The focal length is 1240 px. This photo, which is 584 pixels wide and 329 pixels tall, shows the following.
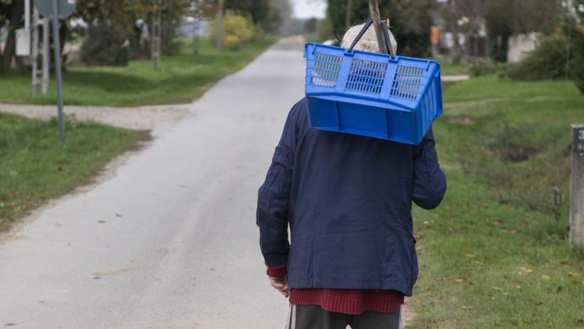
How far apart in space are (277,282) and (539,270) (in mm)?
5151

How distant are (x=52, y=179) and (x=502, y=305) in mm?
7713

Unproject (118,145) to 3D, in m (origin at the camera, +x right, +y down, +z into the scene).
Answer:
(-2.63, -0.29, 18.73)

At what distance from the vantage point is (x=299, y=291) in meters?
4.56

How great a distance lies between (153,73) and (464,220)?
114 feet

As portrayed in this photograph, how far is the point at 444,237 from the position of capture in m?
11.1

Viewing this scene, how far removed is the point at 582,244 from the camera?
1048 cm

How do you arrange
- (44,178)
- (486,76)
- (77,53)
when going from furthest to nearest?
(77,53)
(486,76)
(44,178)

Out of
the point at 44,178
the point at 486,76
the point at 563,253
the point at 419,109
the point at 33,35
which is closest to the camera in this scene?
the point at 419,109

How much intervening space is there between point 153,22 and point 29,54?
83.6 ft

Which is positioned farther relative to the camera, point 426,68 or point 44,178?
point 44,178

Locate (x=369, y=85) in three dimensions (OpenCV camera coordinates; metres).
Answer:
(0.27, -0.28, 4.38)

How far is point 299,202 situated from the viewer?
4628 mm

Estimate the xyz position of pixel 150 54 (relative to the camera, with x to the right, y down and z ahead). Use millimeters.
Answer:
(-7455, -5778, 65691)

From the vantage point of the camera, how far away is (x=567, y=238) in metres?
11.0

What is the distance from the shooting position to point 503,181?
15.8 metres

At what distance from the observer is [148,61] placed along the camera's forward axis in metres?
60.2

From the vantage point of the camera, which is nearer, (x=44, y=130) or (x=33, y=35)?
(x=44, y=130)

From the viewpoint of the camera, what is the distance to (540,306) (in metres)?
8.15

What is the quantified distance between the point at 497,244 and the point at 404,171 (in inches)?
252

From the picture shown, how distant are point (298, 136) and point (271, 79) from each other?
3749cm

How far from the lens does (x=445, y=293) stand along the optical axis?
28.8 ft

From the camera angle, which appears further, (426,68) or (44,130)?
(44,130)
